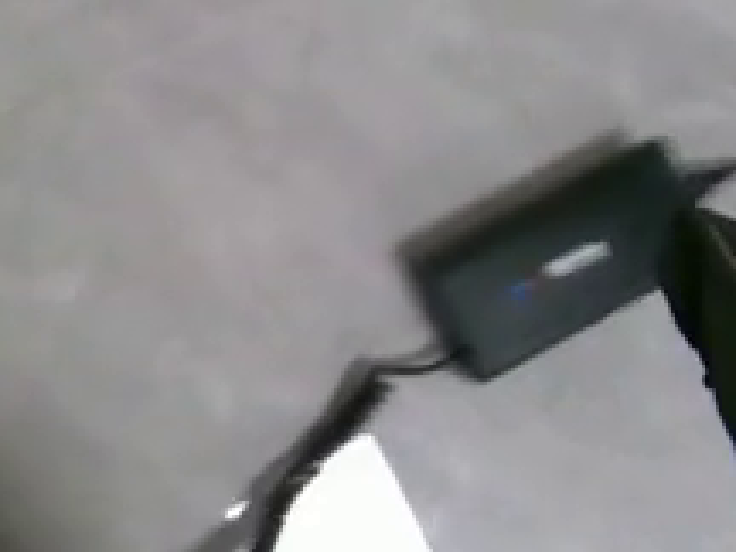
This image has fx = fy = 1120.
Estimate the true distance between the small dark box at (546, 264) and the spot at (543, 8). Use cm.
Around 19.9 cm.
I'd like to know the distance between the spot at (376, 444) and the spot at (56, 359). Use cm.
They're about 24.7 cm apart.
Find the distance between the spot at (362, 264) and the camera. Use cm.
Approximately 84.8 cm.
Give the 3D distance separating the spot at (362, 264) and the spot at (475, 138). Use cm.
My estimate is 13.1 cm.
the depth at the small dark box at (546, 264)? Use cm.
About 87.0 cm.
Compute the depth of the spot at (376, 444) in camera coordinates. Use cm.
Roughly 84.4 cm.
